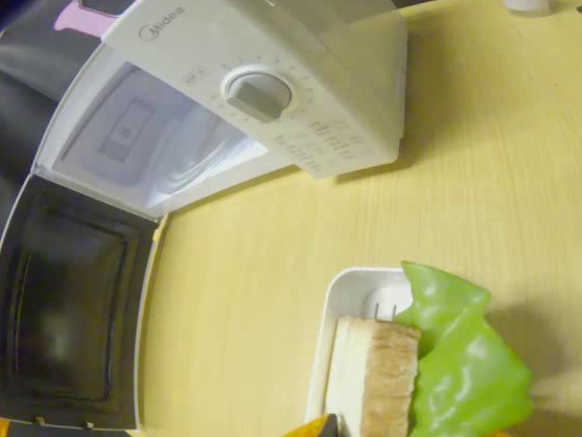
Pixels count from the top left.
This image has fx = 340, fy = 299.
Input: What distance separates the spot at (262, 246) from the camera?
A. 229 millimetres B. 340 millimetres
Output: B
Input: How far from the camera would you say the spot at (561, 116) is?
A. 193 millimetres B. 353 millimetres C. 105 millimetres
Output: A
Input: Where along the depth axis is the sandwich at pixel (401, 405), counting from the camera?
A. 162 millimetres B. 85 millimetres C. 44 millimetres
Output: B
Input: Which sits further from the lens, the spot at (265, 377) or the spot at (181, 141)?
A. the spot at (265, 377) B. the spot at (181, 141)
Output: B
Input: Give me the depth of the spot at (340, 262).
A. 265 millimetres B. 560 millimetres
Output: A
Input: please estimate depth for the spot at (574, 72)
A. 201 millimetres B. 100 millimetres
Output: A
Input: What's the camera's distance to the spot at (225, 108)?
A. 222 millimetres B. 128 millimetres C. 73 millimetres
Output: A
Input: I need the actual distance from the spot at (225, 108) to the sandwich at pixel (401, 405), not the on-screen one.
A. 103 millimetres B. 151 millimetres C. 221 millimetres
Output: C
